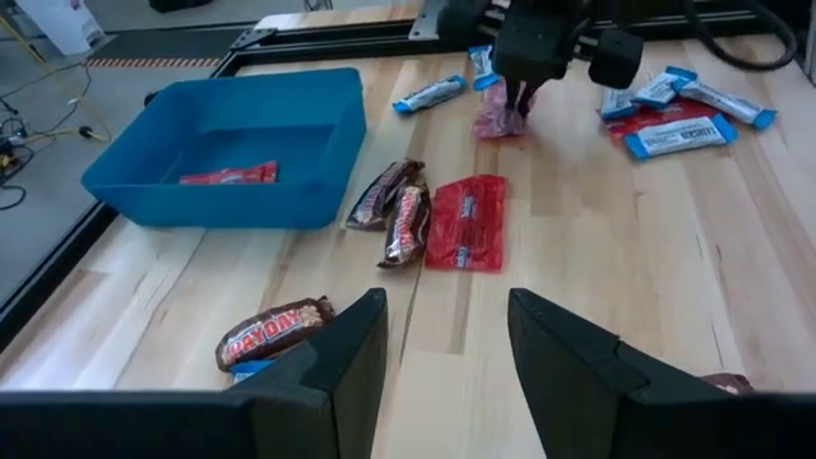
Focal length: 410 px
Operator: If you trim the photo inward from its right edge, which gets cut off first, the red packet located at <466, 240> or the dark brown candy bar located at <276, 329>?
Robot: the red packet
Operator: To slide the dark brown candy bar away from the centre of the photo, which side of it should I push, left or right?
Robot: right
